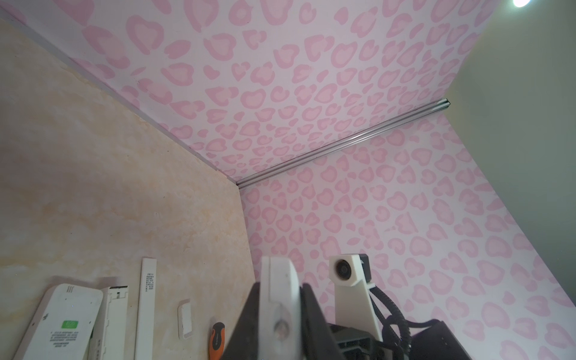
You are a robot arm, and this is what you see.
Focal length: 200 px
Tell me if point (x=140, y=331) is farther away than point (x=155, y=145).
a) No
b) Yes
a

Is point (x=181, y=30) nearer than 20 centimetres to the camera or not?
a) No
b) Yes
a

Is point (x=359, y=163) farther from the camera than point (x=157, y=277)?
a) Yes
b) No
a

How much larger is the depth of point (x=94, y=66) than that of point (x=64, y=164)?
a) 9.8 centimetres
b) 1.6 centimetres
c) 2.9 centimetres
d) 5.4 centimetres
a

distance from point (x=157, y=277) to point (x=181, y=30)?
a) 160.5 centimetres
b) 43.4 centimetres
c) 308.7 centimetres
d) 83.4 centimetres
b

How far apart, point to point, are point (x=359, y=163) and point (x=64, y=164)?
a) 277.8 centimetres
b) 493.9 centimetres
c) 156.2 centimetres
d) 87.8 centimetres
d

Measure point (x=155, y=145) to point (x=140, y=331), straight line.
a) 35.0 centimetres
b) 51.7 centimetres
a

